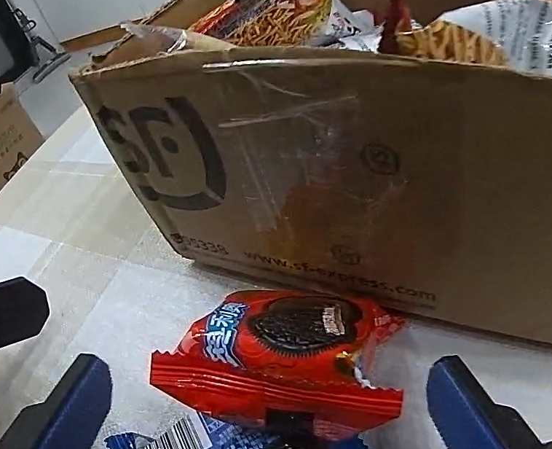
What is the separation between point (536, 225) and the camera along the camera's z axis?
0.111 meters

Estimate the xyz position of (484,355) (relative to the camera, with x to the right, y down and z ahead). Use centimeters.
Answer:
(8.3, 5.1, 15.7)

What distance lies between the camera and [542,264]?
0.397 ft

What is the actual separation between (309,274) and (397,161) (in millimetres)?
80

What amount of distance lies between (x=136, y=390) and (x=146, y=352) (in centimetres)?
2.0

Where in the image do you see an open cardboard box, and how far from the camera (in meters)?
(430,192), 0.122 meters

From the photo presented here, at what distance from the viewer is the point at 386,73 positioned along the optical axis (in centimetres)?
10.0

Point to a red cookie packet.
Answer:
[284, 358]

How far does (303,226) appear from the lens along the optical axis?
0.530 ft

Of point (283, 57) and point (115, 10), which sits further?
point (115, 10)

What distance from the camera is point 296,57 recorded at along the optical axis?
0.109 metres

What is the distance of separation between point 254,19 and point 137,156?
2.83 inches

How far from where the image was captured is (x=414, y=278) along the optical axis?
0.156m

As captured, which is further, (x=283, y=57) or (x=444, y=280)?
(x=444, y=280)

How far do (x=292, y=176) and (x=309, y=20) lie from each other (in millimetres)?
70

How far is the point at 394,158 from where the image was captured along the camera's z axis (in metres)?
0.118

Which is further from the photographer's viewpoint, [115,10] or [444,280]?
[115,10]

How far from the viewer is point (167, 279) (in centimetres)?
23.0

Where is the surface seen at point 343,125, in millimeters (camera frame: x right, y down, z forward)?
(18, -27, 118)
